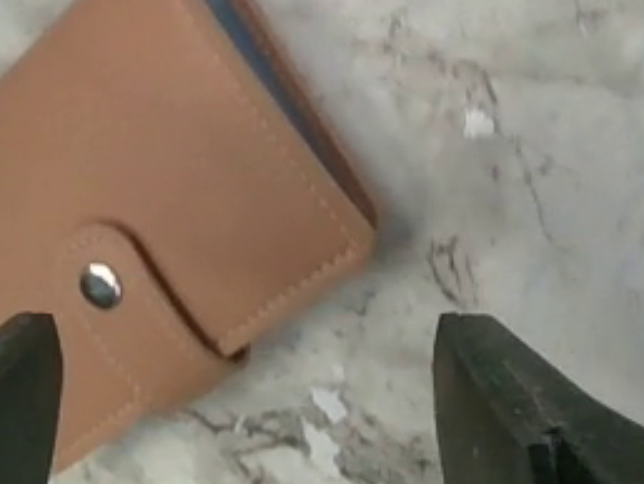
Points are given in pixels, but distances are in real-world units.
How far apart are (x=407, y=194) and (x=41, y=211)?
0.077 metres

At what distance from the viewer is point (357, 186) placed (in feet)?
0.678

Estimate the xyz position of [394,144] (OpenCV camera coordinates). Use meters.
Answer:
(0.014, -0.019, 0.208)

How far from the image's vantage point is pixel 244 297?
20.9 cm

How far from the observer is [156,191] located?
0.691 ft

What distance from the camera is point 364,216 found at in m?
0.199

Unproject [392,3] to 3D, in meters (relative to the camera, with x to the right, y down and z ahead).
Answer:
(0.013, -0.045, 0.202)

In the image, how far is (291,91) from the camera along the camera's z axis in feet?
0.689

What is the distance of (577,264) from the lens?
197 millimetres

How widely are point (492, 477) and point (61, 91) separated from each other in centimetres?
13.6

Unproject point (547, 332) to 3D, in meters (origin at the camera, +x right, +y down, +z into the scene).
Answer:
(0.041, 0.016, 0.202)

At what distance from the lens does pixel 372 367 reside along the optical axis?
221 mm

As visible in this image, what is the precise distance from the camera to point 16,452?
0.122 metres

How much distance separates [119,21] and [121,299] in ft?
0.179

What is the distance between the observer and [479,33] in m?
0.196
